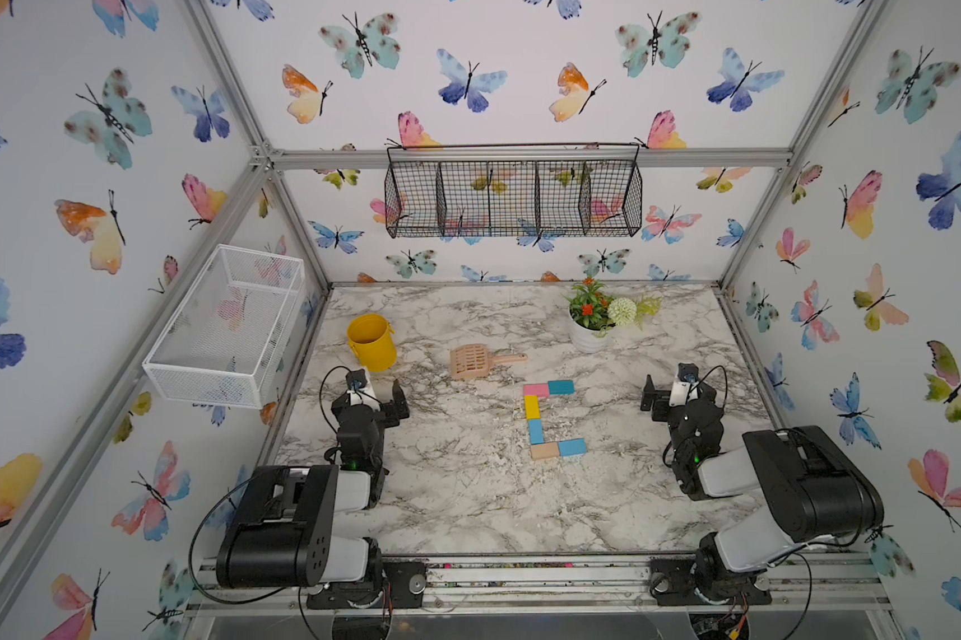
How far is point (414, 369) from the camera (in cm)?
104.8
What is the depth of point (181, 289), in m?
0.675
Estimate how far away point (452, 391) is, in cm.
101.0
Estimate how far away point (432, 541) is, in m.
0.807
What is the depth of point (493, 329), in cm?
113.4
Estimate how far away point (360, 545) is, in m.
0.649
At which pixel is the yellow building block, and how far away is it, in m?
(532, 409), 0.972 m
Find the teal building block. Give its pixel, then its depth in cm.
(556, 387), 101.0 cm
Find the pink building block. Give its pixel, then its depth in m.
(539, 390), 1.006 m
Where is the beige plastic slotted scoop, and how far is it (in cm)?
(468, 361), 105.0 cm
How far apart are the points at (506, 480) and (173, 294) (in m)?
0.681
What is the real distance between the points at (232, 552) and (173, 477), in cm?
41.5
